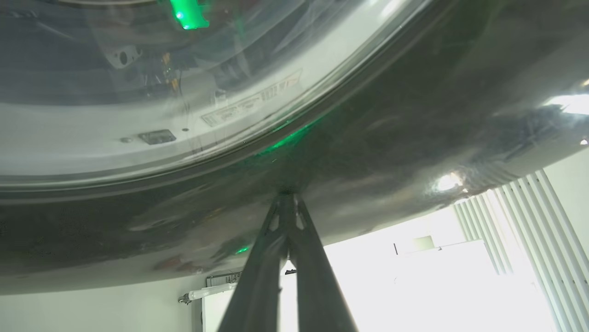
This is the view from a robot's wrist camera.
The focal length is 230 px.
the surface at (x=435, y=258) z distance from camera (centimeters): 132
